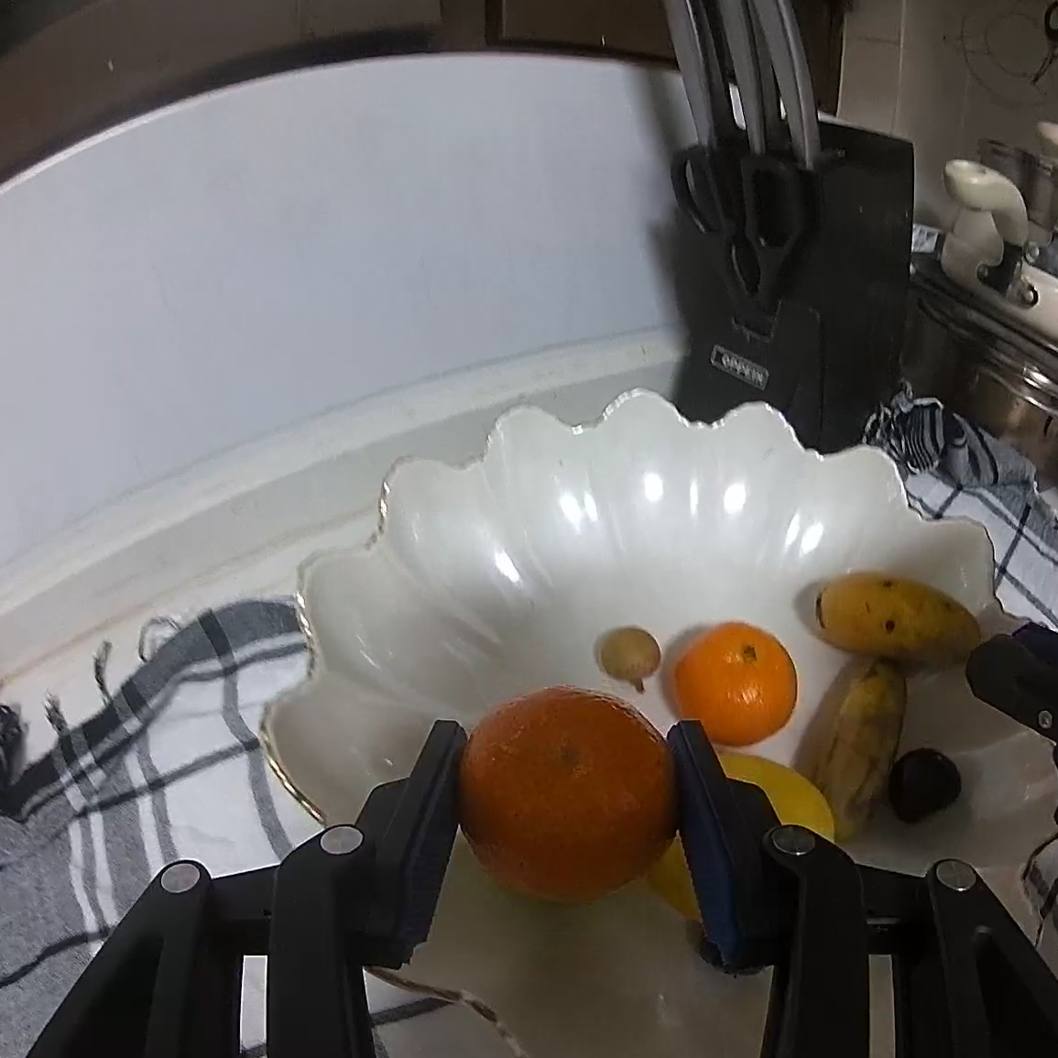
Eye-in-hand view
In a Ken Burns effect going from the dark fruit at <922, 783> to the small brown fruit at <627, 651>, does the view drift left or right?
left
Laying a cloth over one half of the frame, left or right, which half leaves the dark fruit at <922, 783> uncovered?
left
